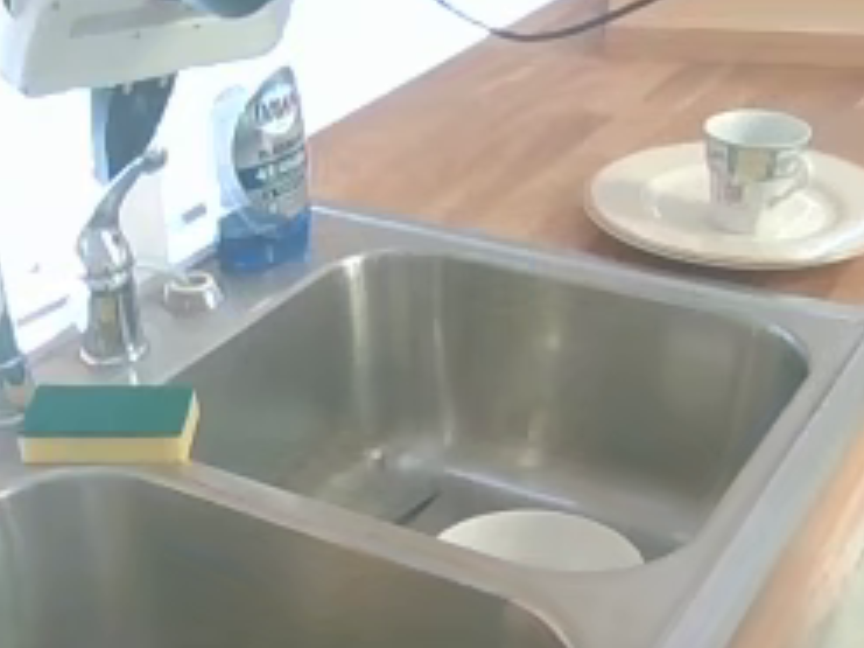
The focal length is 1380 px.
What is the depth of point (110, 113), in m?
0.87
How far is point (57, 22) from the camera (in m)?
0.77
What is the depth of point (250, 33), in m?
0.88
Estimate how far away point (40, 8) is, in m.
0.76
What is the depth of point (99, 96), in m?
0.87
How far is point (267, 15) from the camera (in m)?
0.88
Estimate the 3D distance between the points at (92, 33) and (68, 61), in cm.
2.1
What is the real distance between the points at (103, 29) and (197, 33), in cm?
7.1
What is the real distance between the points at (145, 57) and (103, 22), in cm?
4.3
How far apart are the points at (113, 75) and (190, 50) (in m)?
0.06
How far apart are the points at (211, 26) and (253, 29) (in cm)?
3.6
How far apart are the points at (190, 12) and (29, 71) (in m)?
0.11
